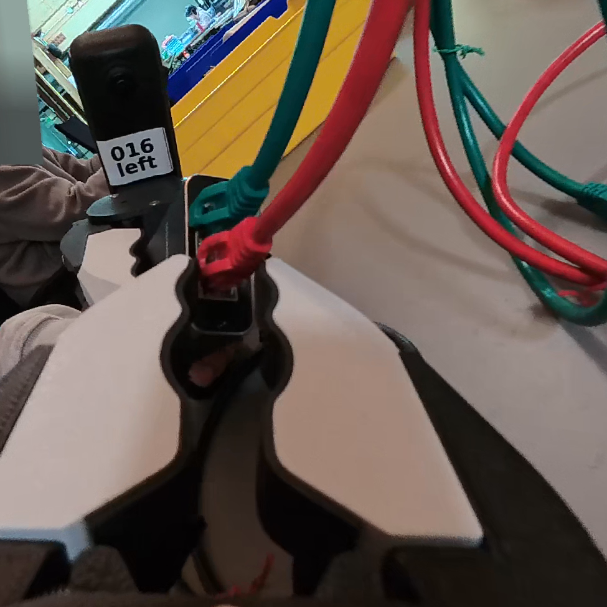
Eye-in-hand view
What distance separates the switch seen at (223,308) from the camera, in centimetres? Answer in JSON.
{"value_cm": 14.2}
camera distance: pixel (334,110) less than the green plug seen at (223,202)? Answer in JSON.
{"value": true}
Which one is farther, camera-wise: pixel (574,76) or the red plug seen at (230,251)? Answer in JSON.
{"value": "pixel (574,76)"}
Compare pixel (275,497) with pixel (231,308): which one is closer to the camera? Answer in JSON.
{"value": "pixel (275,497)"}
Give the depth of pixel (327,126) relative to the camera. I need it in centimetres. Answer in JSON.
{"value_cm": 9.6}
